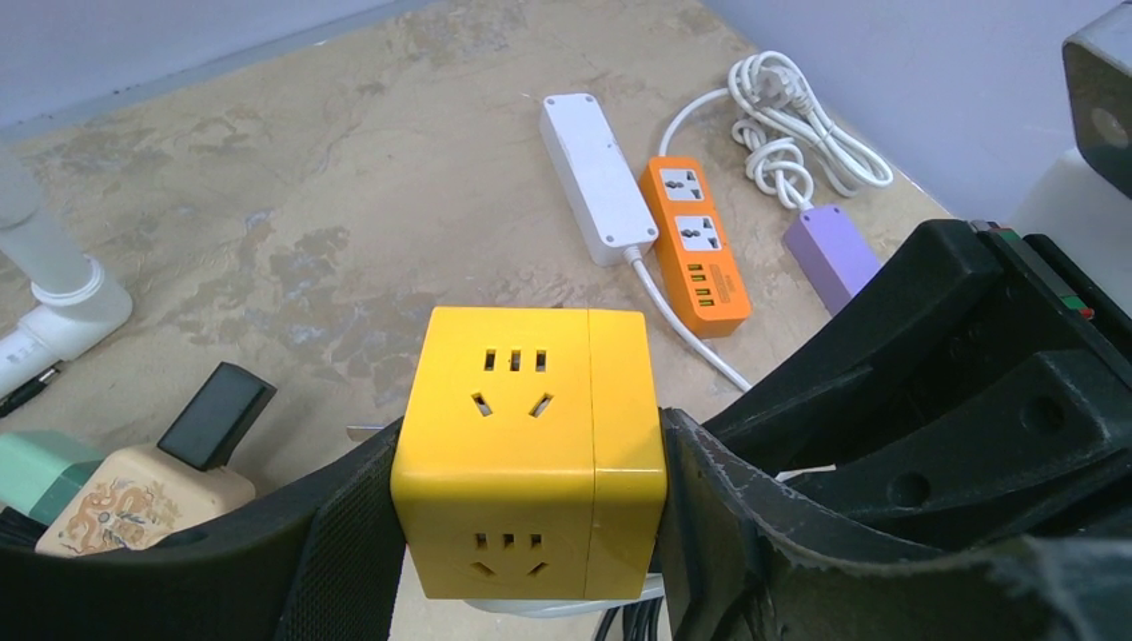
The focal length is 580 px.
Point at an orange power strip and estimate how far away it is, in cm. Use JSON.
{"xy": [709, 301], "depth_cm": 43.4}
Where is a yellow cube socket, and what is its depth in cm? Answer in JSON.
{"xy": [531, 484], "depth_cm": 11.9}
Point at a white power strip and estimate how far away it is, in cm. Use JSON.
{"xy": [596, 174], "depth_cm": 46.5}
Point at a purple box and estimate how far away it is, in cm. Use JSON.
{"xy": [834, 257], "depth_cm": 48.5}
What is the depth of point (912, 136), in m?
0.634
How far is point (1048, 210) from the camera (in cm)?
14.1
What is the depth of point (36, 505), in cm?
25.3
